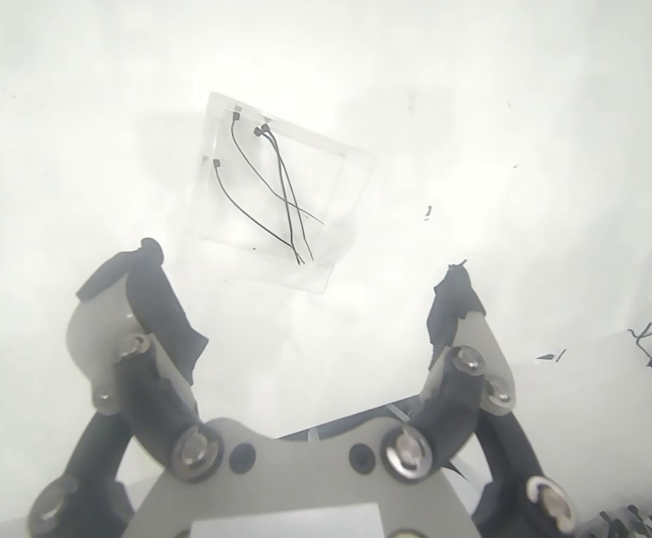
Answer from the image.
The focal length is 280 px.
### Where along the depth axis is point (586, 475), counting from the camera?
Its depth is about 232 cm.

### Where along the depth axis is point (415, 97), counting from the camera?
Its depth is about 19 cm.

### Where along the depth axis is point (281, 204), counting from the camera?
Its depth is about 20 cm.

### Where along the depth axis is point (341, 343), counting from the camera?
Its depth is about 27 cm.

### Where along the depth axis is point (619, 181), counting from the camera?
Its depth is about 27 cm.

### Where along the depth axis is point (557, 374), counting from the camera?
Its depth is about 165 cm.

